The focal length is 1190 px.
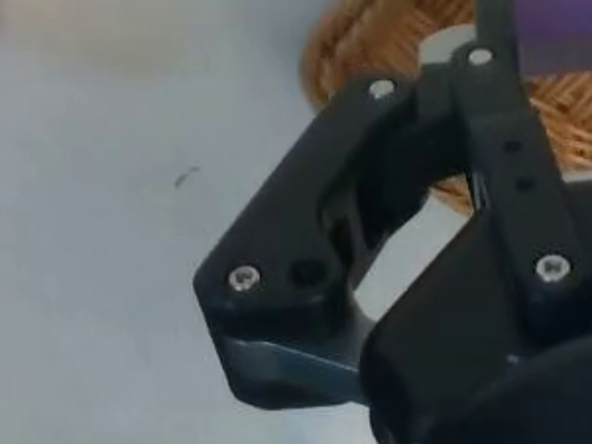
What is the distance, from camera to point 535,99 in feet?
1.45

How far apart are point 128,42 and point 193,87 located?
31 mm

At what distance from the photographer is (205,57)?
46.8cm

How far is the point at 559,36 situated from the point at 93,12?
28.2cm

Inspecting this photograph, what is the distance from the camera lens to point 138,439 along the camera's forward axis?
25.23 inches

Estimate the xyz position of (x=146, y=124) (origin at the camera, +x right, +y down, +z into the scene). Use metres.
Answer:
(-0.061, -0.040, 0.495)

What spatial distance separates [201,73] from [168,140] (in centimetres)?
3.9

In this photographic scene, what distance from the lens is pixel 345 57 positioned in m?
0.38

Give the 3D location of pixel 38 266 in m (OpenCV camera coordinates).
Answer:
(-0.116, 0.020, 0.561)

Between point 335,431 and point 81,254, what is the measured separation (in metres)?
0.16

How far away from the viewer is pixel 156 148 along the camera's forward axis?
504mm

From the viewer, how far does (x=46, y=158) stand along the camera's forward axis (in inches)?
20.28

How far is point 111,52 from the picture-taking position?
1.550ft

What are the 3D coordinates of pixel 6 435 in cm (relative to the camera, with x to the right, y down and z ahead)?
(-15.0, 11.1, 65.3)

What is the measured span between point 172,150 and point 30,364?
0.17m

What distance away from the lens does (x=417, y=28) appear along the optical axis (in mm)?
418

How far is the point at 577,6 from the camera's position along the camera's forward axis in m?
0.21

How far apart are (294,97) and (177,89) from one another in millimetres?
46
